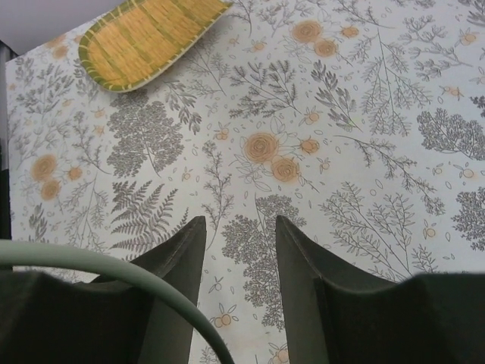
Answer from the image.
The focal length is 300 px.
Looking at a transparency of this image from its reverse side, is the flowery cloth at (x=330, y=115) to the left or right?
left
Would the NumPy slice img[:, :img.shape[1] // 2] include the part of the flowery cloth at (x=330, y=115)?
no
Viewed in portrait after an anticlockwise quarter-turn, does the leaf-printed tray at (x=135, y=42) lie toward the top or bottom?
bottom
